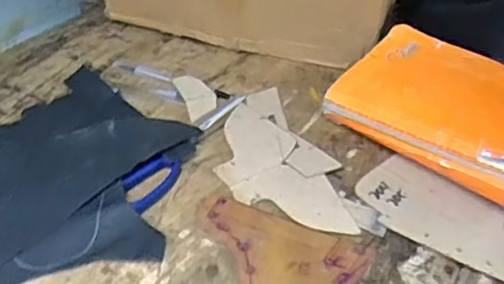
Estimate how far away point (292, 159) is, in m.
0.53
